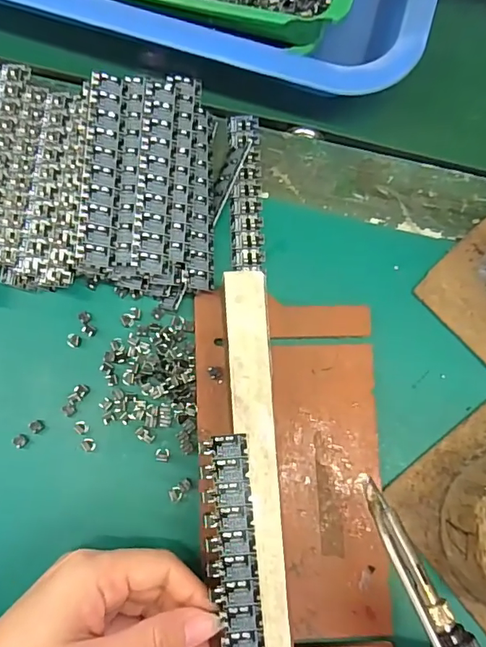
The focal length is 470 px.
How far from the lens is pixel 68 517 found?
23.8cm

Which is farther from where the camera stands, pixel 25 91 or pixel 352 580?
pixel 25 91

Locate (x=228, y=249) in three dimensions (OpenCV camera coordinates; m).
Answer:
(-0.010, -0.042, 0.286)

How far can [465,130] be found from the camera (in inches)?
13.09

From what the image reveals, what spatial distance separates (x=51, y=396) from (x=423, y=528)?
0.218 metres

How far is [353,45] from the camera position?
338 mm

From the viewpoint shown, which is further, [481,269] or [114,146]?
[481,269]

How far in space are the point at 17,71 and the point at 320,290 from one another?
0.217m

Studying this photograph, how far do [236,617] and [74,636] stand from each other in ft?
0.234

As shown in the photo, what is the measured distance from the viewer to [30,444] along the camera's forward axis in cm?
24.6

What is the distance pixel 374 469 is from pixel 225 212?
171mm

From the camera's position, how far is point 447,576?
10.10 inches

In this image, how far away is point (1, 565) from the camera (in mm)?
226

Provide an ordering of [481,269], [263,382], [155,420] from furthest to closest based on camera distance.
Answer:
[481,269] → [155,420] → [263,382]

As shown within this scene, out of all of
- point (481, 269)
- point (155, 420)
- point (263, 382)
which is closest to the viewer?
point (263, 382)

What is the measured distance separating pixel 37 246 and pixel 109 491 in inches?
5.49

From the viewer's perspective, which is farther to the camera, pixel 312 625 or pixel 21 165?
pixel 21 165

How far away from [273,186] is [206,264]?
75mm

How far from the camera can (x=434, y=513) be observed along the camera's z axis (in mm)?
262

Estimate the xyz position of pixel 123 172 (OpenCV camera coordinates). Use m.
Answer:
(-0.065, -0.080, 0.257)

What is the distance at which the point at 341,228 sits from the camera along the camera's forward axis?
0.991ft

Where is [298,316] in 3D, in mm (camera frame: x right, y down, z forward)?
(30, -3, 280)

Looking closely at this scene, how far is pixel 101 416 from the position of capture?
0.252 m
